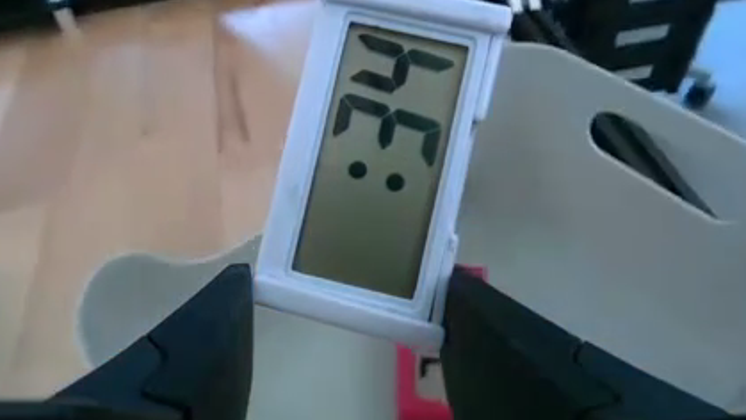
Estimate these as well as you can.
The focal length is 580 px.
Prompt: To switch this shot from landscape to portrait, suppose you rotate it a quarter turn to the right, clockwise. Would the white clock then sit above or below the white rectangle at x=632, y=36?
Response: above

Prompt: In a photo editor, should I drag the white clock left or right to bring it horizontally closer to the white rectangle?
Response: right

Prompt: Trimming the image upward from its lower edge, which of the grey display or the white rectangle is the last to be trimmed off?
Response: the white rectangle

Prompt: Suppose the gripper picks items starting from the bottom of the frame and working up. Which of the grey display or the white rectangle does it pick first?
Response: the grey display

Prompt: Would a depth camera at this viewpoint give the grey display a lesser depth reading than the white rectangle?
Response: yes

